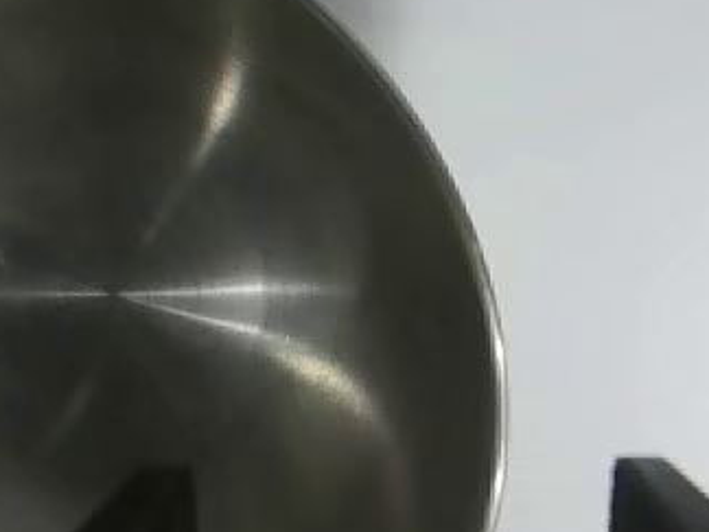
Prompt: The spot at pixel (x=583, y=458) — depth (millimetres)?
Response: 309 mm

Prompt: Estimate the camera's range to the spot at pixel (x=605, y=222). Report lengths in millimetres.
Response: 300 mm

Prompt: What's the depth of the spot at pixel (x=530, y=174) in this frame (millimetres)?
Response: 299 mm

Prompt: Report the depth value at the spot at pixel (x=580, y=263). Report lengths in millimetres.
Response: 302 mm

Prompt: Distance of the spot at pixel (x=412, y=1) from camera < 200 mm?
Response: nope

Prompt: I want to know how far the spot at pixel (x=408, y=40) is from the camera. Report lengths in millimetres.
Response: 296 mm

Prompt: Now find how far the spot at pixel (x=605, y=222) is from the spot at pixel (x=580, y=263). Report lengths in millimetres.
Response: 13 mm

